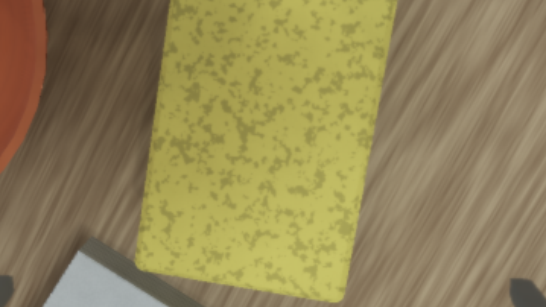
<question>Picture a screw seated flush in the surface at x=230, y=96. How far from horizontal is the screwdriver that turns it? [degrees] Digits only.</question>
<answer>90</answer>
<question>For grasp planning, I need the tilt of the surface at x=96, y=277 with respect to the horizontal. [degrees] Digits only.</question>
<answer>0</answer>
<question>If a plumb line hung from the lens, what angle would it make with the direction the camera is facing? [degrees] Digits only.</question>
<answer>13</answer>
